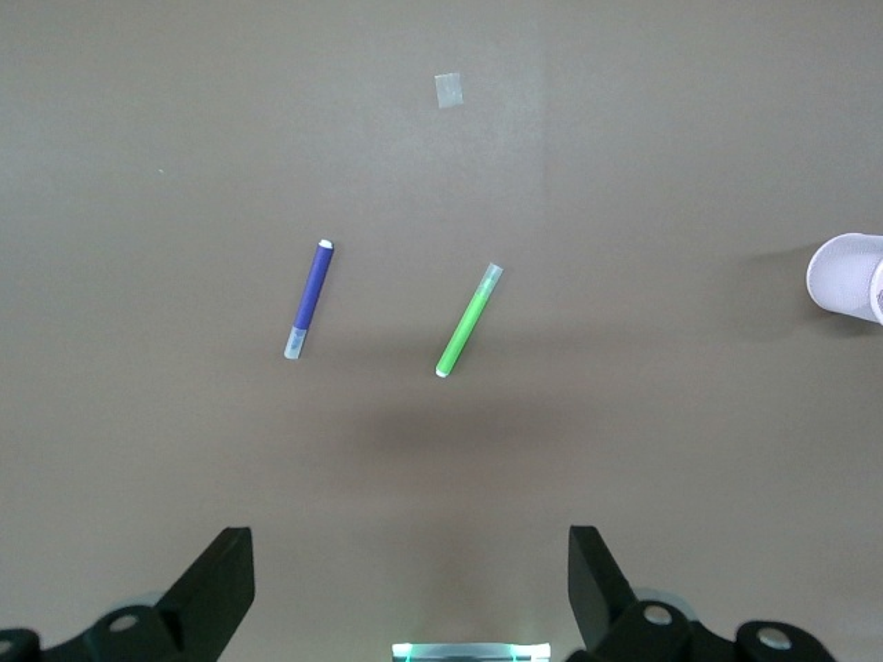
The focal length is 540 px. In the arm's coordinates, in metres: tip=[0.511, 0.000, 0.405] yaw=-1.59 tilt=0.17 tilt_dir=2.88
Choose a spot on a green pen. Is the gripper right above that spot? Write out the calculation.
Green pen: at (467, 320)
Where the gripper would land: (450, 299)
Gap right in the image: about 0.016 m
Gap up in the image: about -0.021 m
Image right, in the arm's axes = (cos(yaw), sin(yaw)) = (cos(-1.59), sin(-1.59)) = (-0.019, -1.000)
Image up, in the arm's axes = (-sin(yaw), cos(yaw)) = (1.000, -0.019)
Move = gap right * image right + gap up * image up = 0.016 * (-0.019, -1.000) + (-0.021) * (1.000, -0.019) = (-0.021, -0.016) m
Target = tip + move = (0.511, 0.000) + (-0.021, -0.016) = (0.490, -0.016) m
Length of the move = sqrt((-0.021)^2 + (-0.016)^2) = 0.026 m
Lined up (within 0.02 m)? 0.026 >= 0.02, so no
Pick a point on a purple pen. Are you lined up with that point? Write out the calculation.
Purple pen: at (309, 301)
Where the gripper would land: (450, 299)
Gap right in the image: about -0.148 m
Gap up in the image: about 0.002 m
Image right, in the arm's axes = (cos(yaw), sin(yaw)) = (cos(-1.59), sin(-1.59)) = (-0.019, -1.000)
Image up, in the arm's axes = (-sin(yaw), cos(yaw)) = (1.000, -0.019)
Move = gap right * image right + gap up * image up = -0.148 * (-0.019, -1.000) + 0.002 * (1.000, -0.019) = (0.005, 0.148) m
Target = tip + move = (0.511, 0.000) + (0.005, 0.148) = (0.516, 0.148) m
Length of the move = sqrt(0.005^2 + 0.148^2) = 0.148 m
Lined up (within 0.02 m)? 0.148 >= 0.02, so no
